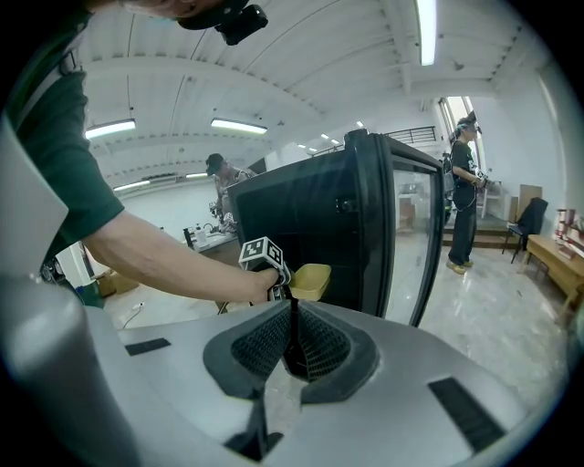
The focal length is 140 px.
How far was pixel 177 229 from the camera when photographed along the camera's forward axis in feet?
13.860

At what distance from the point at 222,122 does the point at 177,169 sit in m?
2.891

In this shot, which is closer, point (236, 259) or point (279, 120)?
point (236, 259)

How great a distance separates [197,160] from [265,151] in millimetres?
2237

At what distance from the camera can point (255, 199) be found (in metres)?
0.420

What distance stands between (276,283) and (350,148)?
31.1cm

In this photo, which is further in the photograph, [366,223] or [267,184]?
[267,184]

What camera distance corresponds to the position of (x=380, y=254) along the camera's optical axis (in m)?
0.185

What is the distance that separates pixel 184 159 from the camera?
3196 mm

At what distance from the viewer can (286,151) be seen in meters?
3.865

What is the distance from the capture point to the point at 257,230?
445mm

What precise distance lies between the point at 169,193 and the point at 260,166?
3480 millimetres

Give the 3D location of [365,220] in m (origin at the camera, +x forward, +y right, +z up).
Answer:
(0.193, 0.109, 0.018)

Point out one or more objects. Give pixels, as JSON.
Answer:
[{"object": "container", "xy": [310, 278]}, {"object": "door", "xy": [411, 237]}, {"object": "fridge", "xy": [301, 228]}]

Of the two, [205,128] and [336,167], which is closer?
[336,167]

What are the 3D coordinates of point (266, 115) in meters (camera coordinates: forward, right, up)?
(2.390, -0.548, 2.496)

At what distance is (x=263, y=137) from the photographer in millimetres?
3390

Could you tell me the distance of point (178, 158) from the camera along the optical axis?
2978 mm
